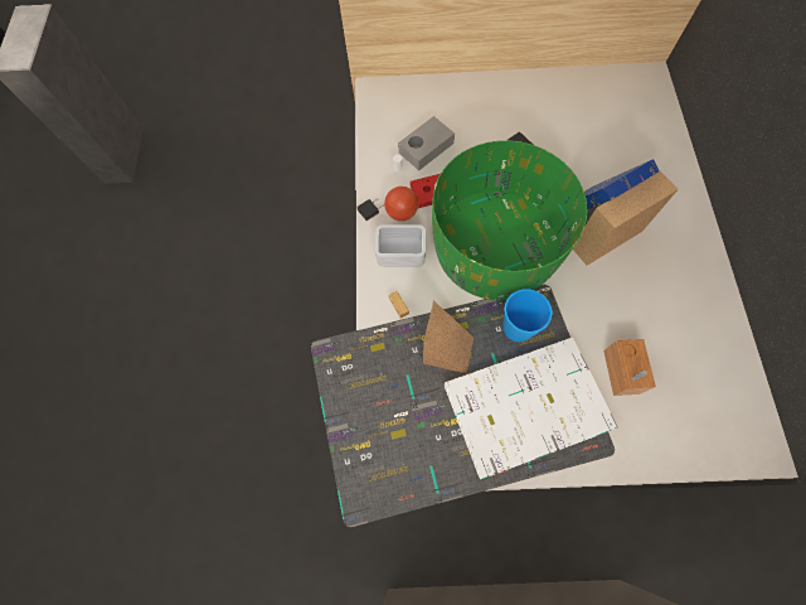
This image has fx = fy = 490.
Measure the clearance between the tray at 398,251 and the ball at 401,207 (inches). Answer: 0.8 in
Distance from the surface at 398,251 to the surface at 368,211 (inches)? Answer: 4.1 in
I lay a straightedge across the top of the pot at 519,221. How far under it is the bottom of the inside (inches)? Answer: 5.5 in
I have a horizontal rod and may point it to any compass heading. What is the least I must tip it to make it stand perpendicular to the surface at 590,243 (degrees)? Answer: 0°
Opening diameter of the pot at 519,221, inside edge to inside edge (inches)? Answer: 9.9 in
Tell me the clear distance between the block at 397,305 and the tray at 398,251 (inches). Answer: 2.2 in
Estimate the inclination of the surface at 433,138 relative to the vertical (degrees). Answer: 89°
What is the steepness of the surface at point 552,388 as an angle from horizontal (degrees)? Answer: 0°
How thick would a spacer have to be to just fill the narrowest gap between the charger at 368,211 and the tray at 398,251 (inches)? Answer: 1.8 in
